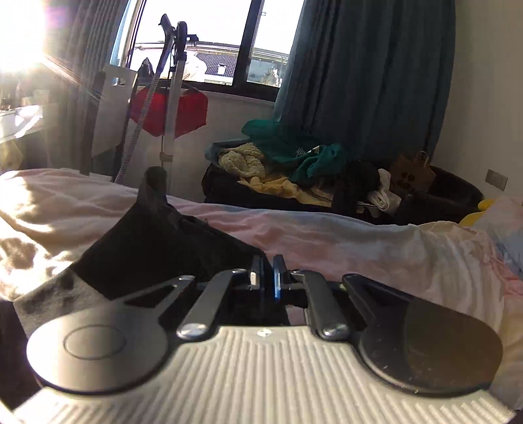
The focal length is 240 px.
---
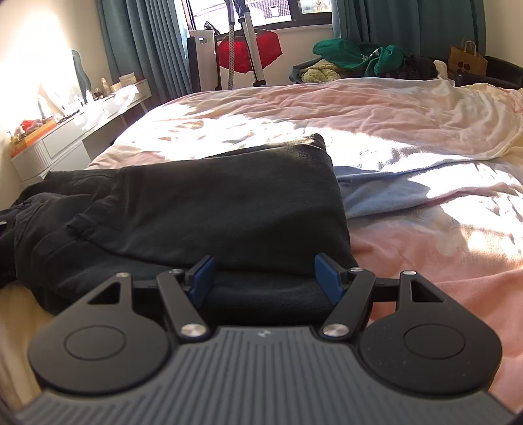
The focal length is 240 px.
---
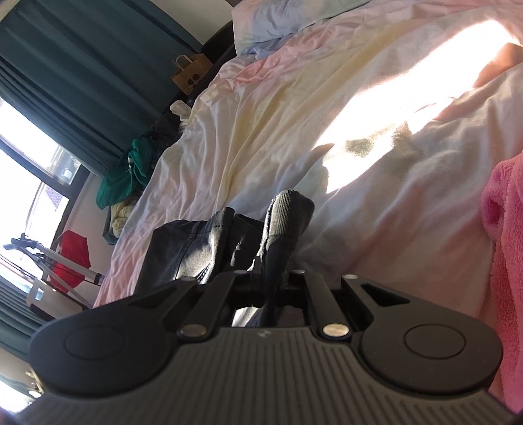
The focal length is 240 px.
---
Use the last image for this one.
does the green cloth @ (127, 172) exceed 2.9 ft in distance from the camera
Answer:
Yes.
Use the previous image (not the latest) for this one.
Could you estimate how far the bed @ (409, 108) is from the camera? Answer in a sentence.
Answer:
It's roughly 1.5 ft from the lens.
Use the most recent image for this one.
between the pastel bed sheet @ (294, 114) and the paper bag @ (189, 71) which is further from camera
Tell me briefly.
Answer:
Probably the paper bag.
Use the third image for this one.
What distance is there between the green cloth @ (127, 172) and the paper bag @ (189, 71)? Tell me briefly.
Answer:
About 2.6 ft, straight-line.
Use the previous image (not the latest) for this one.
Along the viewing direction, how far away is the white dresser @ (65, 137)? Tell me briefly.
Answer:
3.2 ft or so.
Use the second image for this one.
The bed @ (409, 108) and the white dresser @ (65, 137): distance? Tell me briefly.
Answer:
roughly 5.0 ft
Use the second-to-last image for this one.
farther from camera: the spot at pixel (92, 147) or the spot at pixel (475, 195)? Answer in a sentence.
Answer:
The spot at pixel (92, 147), it's more distant.
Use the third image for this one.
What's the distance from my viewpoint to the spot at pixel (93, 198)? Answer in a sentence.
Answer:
I'd say 4.8 ft.
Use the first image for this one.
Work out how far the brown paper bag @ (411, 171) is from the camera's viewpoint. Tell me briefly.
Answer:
Close to 4.5 ft.
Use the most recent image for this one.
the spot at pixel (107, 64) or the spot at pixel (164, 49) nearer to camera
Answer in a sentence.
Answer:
The spot at pixel (107, 64) is nearer.
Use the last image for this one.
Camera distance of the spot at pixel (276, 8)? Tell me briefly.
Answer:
Roughly 2.0 ft from the viewpoint.
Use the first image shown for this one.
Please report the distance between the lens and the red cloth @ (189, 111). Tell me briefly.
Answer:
Looks like 3.5 ft.
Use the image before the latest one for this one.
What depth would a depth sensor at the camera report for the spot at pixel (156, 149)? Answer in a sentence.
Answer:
It's roughly 1.6 ft from the lens.
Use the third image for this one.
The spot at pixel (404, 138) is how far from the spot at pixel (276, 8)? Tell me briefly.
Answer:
approx 2.3 ft
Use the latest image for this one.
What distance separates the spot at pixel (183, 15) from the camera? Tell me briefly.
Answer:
4.6 ft from the camera.
